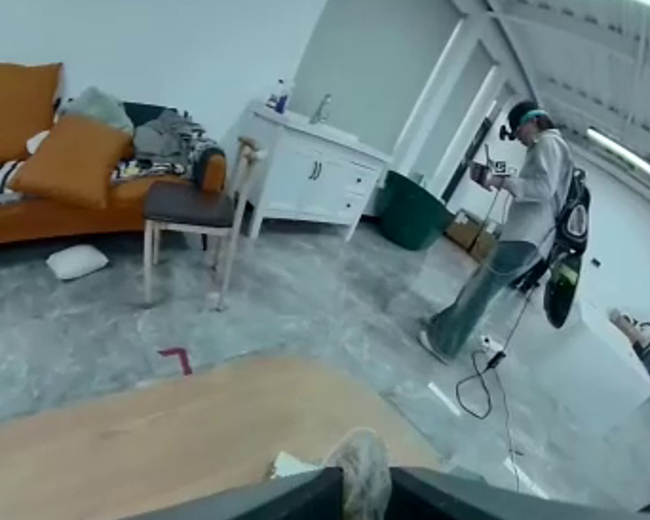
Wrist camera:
Q: Which one is more in the foreground, point (118, 473) or point (449, 287)?
A: Point (118, 473).
Q: Give the depth of point (284, 302) relative to the camera. Measure in cm. Roughly is fine.
A: Approximately 144 cm.
Q: Depth ordering question: point (529, 365) in front of point (263, 342) relative to the camera?
A: No.
Q: Which has the lower depth value, point (164, 169) or point (453, 126)?
A: Point (164, 169).
Q: How far do you reckon point (284, 302) is from point (529, 365)? Measure in cm. Roughly is fine.
A: Approximately 192 cm.
Q: For the log: distance between point (118, 473) and point (164, 169)? Measure in cm. Roughly is fine.
A: Approximately 144 cm.
